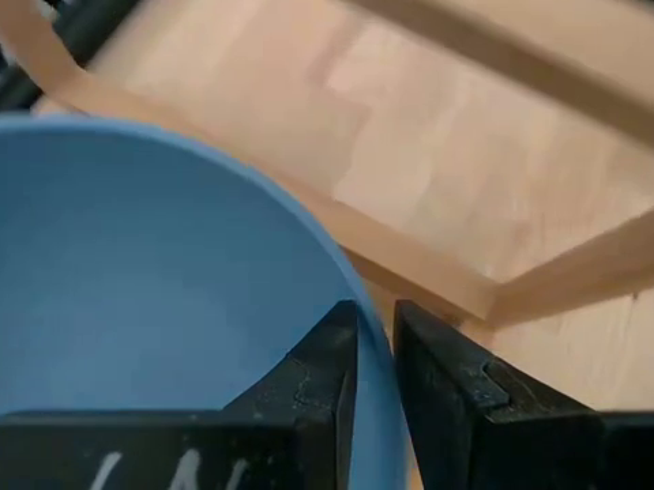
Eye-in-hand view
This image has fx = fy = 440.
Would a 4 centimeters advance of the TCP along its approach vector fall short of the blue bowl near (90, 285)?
No.

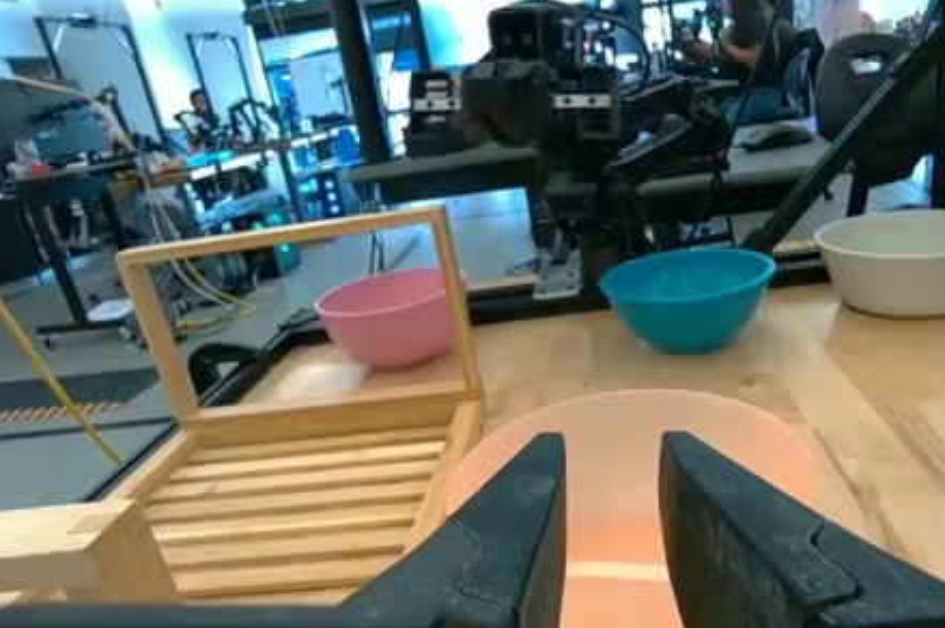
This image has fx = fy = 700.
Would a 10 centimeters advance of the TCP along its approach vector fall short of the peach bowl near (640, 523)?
Yes.

